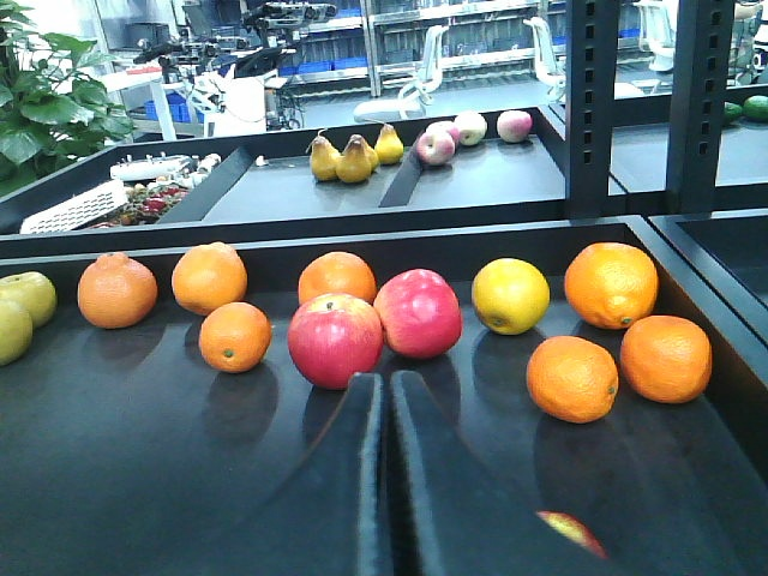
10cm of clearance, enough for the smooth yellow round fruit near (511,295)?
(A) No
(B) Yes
B
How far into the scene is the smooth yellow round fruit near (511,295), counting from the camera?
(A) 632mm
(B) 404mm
A
